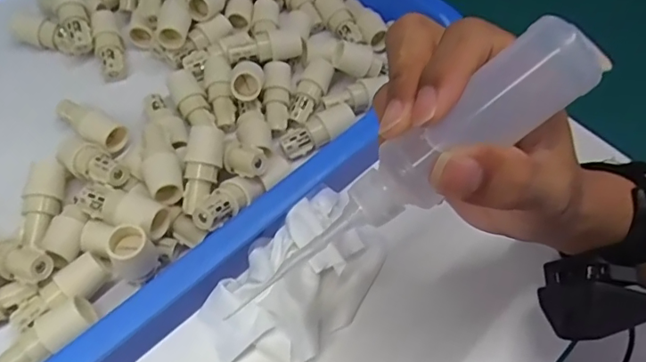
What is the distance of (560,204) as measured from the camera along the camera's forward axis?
0.628 ft

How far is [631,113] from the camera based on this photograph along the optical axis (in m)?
0.44

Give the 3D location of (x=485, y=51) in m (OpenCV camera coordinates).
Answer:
(0.058, -0.047, 0.187)

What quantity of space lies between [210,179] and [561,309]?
8.14 inches

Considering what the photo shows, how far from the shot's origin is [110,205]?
292 mm

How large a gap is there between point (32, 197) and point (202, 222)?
4.18 inches

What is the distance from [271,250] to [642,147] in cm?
38.9

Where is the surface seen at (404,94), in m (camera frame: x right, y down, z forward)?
(0.030, -0.032, 0.191)

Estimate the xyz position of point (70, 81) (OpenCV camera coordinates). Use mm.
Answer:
(-192, -76, 389)

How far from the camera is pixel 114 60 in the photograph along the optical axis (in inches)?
14.66

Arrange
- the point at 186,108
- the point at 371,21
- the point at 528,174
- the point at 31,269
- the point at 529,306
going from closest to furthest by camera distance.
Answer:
the point at 528,174, the point at 31,269, the point at 529,306, the point at 186,108, the point at 371,21

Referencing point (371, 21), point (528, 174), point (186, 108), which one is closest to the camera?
point (528, 174)

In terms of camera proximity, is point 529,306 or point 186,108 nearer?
point 529,306

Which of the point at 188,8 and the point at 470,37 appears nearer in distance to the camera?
the point at 470,37

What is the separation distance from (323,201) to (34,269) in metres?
0.16

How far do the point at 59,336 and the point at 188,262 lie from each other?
74 mm

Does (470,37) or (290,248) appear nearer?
(470,37)

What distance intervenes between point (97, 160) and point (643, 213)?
0.995 feet

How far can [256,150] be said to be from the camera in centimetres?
32.2

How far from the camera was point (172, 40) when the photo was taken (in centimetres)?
37.4

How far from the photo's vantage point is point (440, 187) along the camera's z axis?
17.6cm

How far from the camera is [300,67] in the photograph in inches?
15.80

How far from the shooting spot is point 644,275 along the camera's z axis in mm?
301
